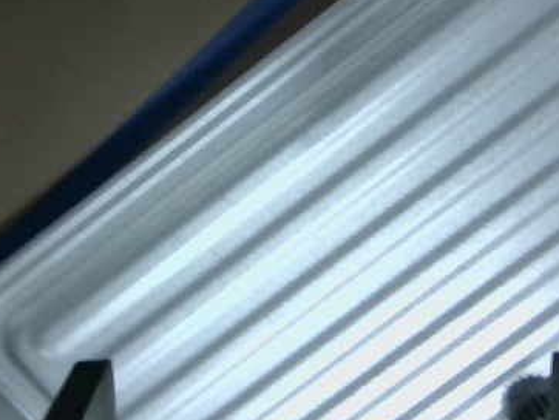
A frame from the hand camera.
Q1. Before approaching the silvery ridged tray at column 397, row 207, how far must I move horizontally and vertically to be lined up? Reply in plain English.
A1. Adjust 0.027 metres to the right and 0.020 metres up.

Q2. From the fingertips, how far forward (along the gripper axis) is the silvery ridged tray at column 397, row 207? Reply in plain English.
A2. The silvery ridged tray at column 397, row 207: 0.072 metres.

